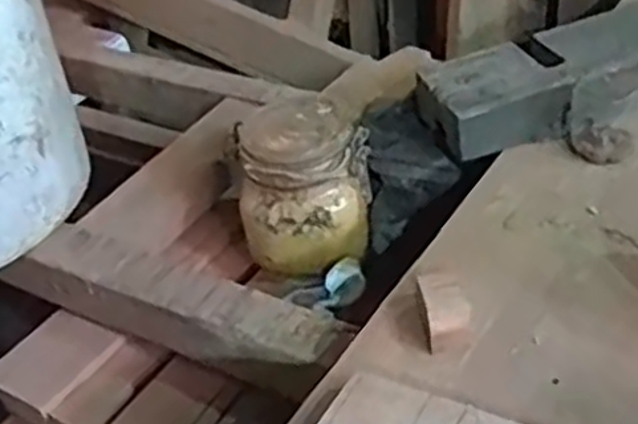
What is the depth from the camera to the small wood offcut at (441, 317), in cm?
54.2
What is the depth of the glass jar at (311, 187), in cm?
73.0
